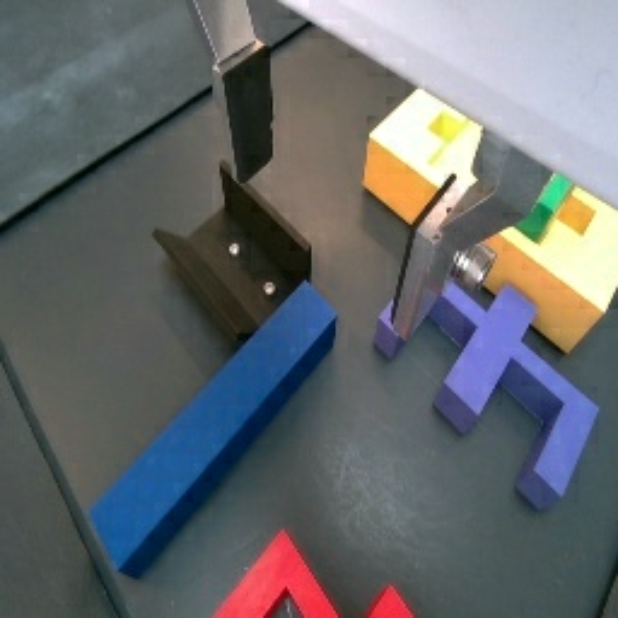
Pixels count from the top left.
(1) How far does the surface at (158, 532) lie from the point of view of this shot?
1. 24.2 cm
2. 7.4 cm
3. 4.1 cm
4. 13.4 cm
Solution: 1.
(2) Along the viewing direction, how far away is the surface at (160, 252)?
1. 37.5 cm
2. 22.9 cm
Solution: 1.
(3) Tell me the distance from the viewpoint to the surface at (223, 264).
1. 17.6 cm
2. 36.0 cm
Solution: 2.
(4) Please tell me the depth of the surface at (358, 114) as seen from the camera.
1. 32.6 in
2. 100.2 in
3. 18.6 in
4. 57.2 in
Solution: 3.
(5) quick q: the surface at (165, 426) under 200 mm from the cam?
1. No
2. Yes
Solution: 1.
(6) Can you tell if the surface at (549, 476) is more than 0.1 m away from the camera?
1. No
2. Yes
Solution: 2.
